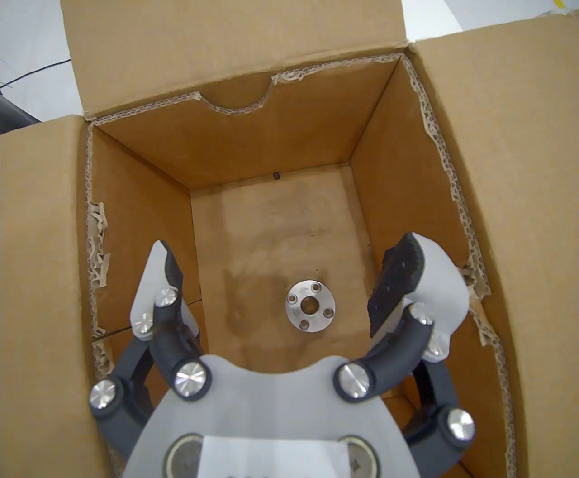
- distant one of the box at (270, 149), the spot at pixel (485, 259): the box at (270, 149)
- camera-to-metal flange at (310, 305) distance: 0.242 m
- farther of the spot at pixel (447, 82) and the spot at pixel (301, 262): the spot at pixel (301, 262)
- the spot at pixel (217, 91) camera range: 0.145 m
- the spot at pixel (239, 80) depth from viewpoint: 0.139 m
- far object the spot at pixel (224, 154) vs the spot at pixel (311, 423): the spot at pixel (224, 154)
